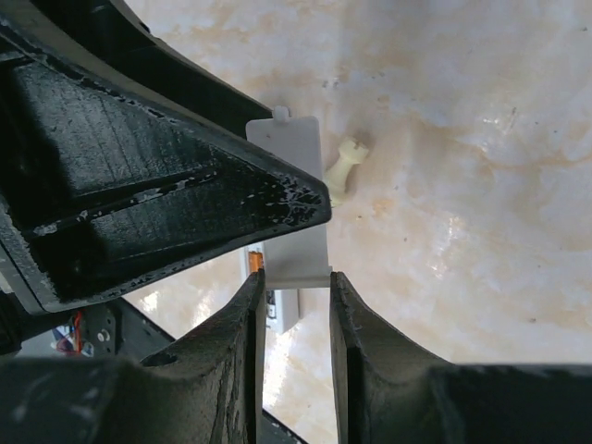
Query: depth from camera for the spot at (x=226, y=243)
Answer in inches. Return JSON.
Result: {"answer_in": 4.7}
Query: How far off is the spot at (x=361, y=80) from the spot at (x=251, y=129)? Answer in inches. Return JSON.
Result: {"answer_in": 4.5}
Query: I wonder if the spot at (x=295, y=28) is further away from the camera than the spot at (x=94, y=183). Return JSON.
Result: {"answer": true}
